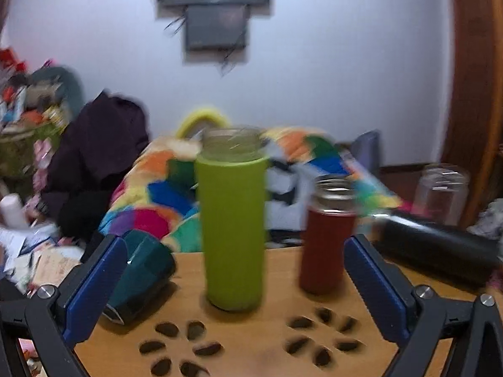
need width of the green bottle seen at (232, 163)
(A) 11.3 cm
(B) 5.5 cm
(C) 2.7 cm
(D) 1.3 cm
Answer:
(B) 5.5 cm
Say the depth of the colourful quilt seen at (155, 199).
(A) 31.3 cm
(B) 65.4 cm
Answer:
(B) 65.4 cm
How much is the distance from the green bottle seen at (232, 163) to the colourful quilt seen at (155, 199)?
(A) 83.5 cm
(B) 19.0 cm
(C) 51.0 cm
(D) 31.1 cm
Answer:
(C) 51.0 cm
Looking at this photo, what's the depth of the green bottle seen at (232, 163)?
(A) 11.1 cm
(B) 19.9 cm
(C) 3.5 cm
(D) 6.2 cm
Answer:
(B) 19.9 cm
